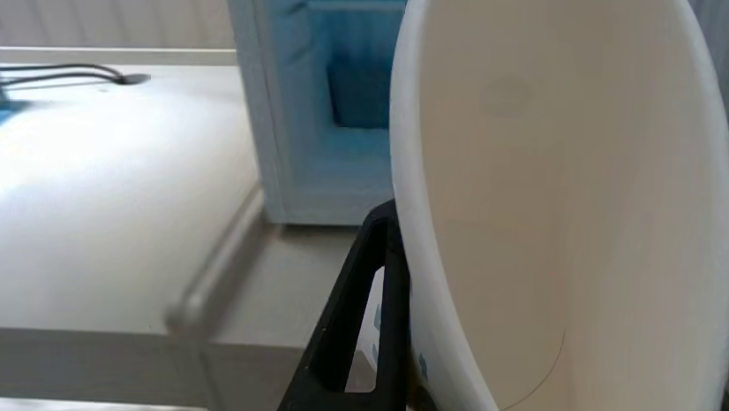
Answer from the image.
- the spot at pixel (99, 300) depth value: 52.8 centimeters
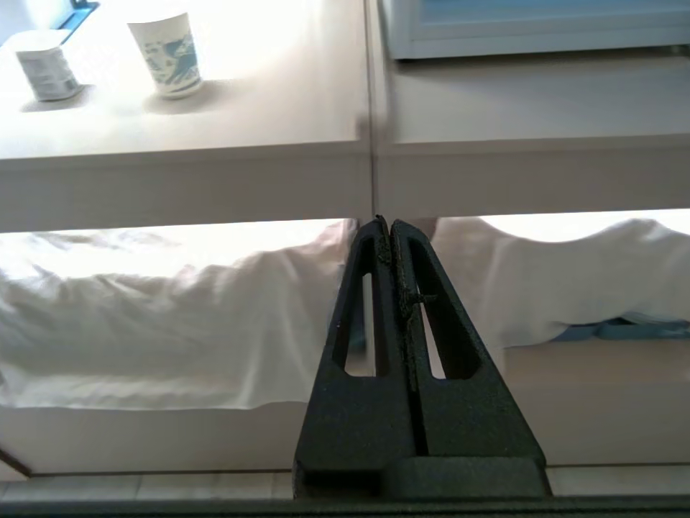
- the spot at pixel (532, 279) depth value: 73.9 centimeters
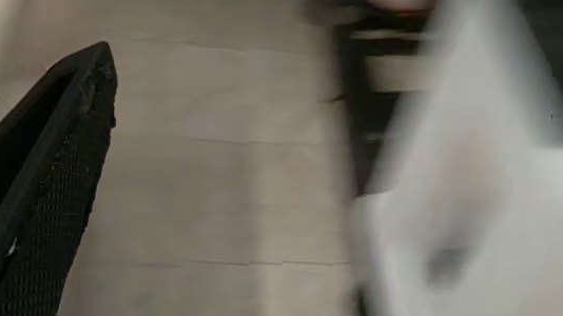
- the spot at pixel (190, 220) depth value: 154.1 centimeters
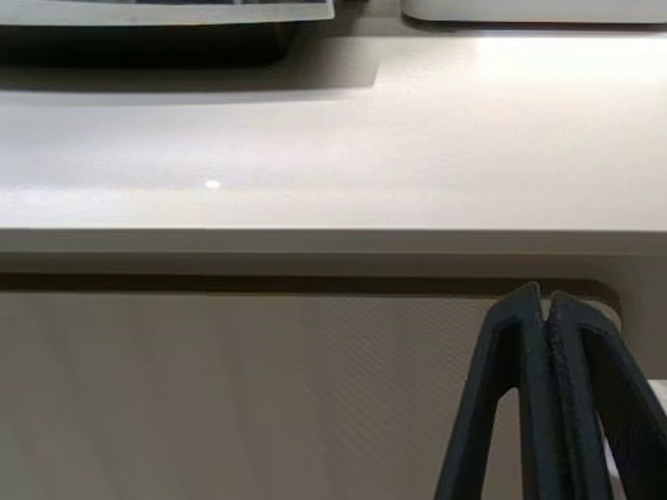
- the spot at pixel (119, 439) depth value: 52.2 centimeters
